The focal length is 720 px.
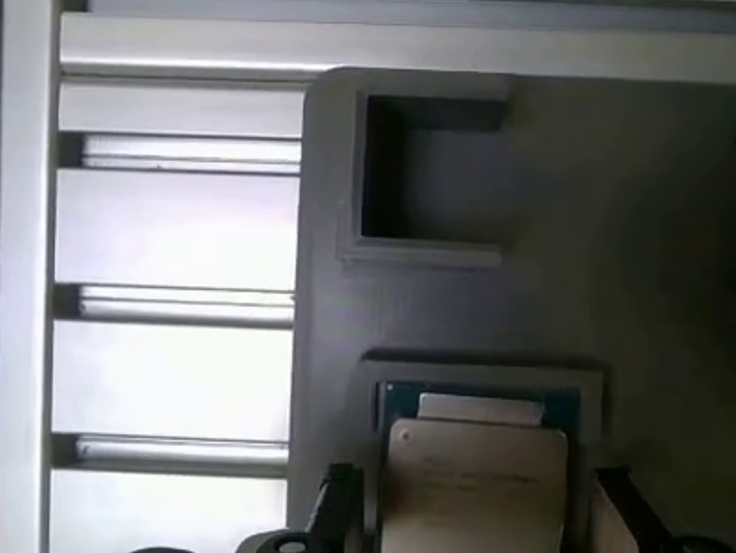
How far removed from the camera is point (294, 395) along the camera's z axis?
183 millimetres

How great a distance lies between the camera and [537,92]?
17.6 cm

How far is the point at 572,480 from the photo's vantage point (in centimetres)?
16.7

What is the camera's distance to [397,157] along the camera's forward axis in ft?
0.584

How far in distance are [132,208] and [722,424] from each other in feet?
0.524

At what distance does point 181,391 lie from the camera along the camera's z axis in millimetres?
192

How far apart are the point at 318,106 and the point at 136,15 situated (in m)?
0.055

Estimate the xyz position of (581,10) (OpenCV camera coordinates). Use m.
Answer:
(0.055, -0.068, 0.180)

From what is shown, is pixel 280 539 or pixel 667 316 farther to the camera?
pixel 667 316

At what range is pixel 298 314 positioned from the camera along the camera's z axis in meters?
0.181

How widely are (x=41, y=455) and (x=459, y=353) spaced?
0.373ft

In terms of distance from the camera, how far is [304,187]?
0.182 metres

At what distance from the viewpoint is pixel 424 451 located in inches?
6.52

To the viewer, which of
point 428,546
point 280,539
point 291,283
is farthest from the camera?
point 291,283

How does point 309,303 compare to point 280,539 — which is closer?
point 280,539

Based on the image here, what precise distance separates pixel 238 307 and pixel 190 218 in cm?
2.6

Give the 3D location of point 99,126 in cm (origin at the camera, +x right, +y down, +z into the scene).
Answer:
(-6.9, -3.9, 19.1)

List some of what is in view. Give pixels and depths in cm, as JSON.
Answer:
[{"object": "open rectangular pocket", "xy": [430, 176], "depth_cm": 17.8}, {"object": "cpu", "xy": [475, 500], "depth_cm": 16.5}, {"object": "grey tray", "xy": [676, 322], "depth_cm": 17.4}]
